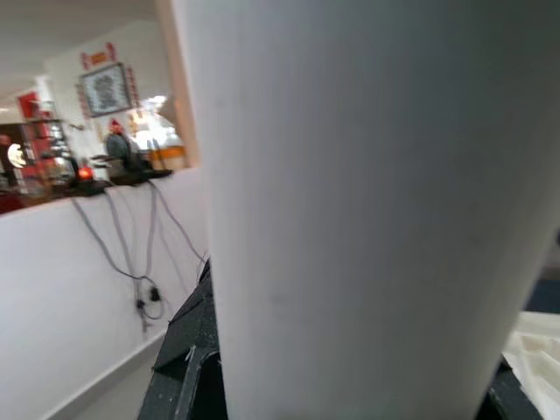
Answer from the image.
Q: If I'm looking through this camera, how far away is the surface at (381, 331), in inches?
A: around 2.0 in
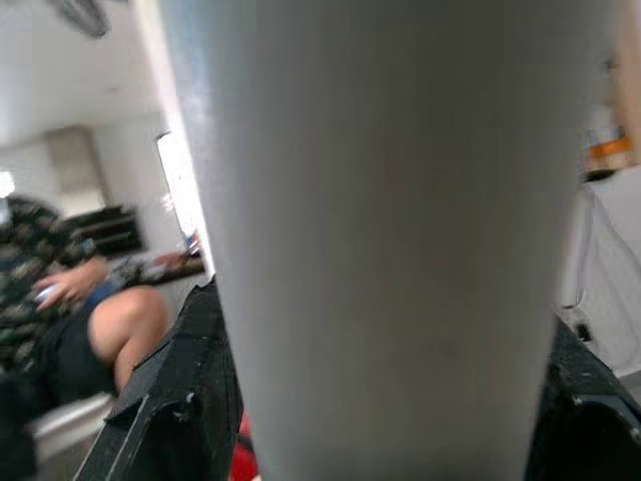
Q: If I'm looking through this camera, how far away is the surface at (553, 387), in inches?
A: around 2.4 in
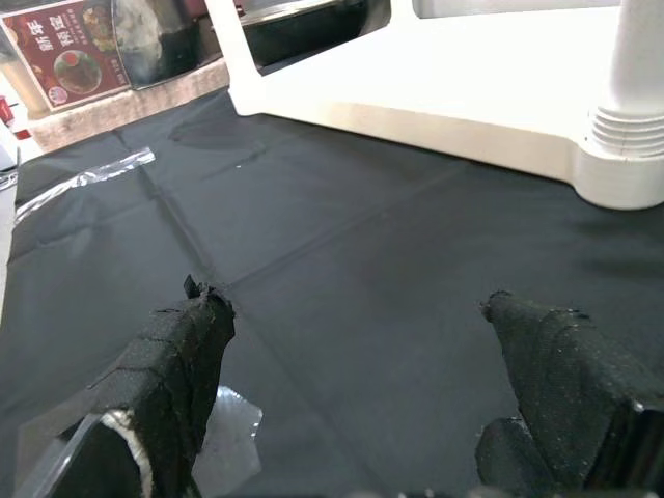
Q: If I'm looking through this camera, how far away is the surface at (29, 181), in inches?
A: around 22.5 in
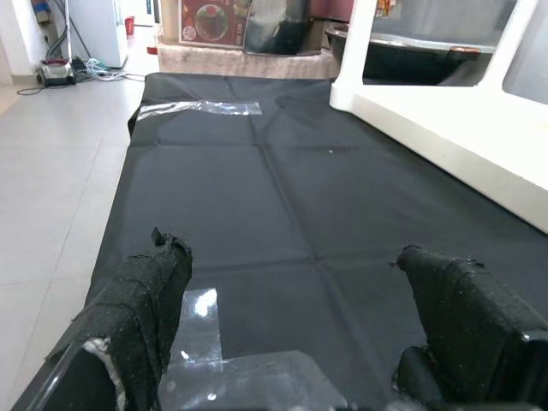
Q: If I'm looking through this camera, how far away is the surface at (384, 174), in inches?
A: around 15.6 in
